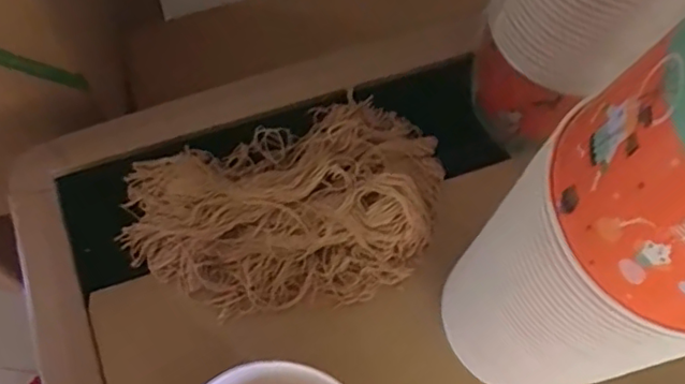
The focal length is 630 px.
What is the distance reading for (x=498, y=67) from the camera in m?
0.685

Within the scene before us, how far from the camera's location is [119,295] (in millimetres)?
631

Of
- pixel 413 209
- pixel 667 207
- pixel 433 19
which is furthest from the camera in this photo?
pixel 433 19

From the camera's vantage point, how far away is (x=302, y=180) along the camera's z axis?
0.622m

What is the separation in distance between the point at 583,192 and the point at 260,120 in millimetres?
434

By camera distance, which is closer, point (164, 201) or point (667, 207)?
point (667, 207)

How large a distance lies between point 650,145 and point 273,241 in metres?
0.375

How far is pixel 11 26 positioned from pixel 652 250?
2.201 ft

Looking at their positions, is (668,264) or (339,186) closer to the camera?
(668,264)

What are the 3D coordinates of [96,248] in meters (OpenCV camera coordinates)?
(-0.259, 0.060, 0.648)

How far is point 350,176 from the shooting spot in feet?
2.021

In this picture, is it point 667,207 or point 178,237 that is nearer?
point 667,207

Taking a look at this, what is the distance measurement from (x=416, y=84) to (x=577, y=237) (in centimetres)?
40.1

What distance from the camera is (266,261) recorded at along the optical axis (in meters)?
0.607

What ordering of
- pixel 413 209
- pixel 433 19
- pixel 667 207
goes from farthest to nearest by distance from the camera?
pixel 433 19, pixel 413 209, pixel 667 207

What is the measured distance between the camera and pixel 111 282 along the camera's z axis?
62.8 centimetres

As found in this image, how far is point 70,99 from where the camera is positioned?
753 mm

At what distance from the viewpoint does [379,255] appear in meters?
0.614

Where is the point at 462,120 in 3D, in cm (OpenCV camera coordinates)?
(13.3, -7.8, 73.8)

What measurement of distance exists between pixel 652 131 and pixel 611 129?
33mm

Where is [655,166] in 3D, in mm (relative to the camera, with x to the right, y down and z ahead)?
(142, -10, 300)

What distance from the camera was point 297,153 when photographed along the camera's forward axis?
2.161 feet

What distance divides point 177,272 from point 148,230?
0.057 metres
